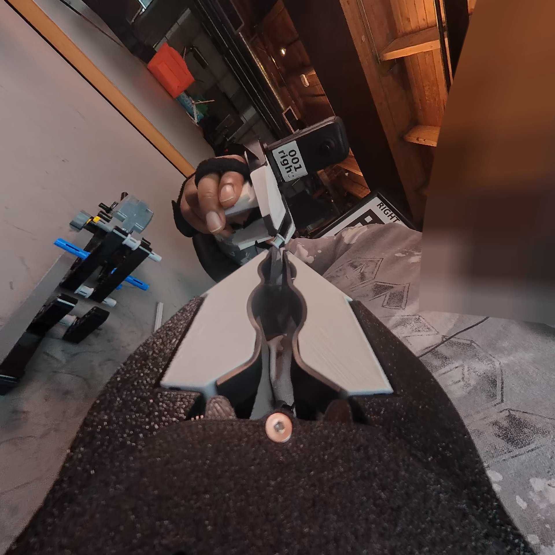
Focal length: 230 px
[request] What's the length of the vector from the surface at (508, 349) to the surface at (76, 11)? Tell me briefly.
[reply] 125.1 centimetres or so.
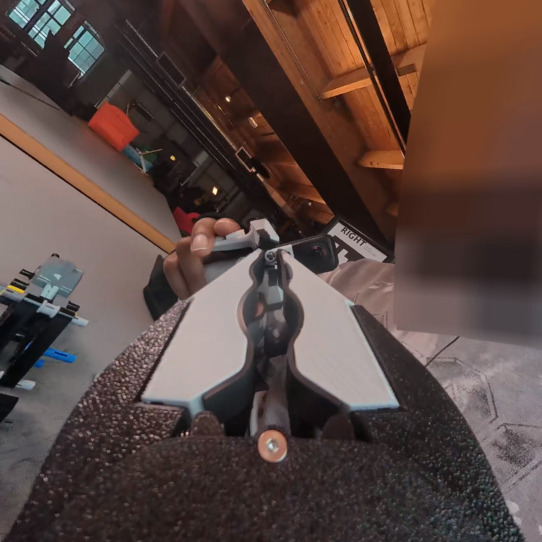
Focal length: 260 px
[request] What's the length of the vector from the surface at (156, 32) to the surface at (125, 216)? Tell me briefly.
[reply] 537.7 centimetres or so.
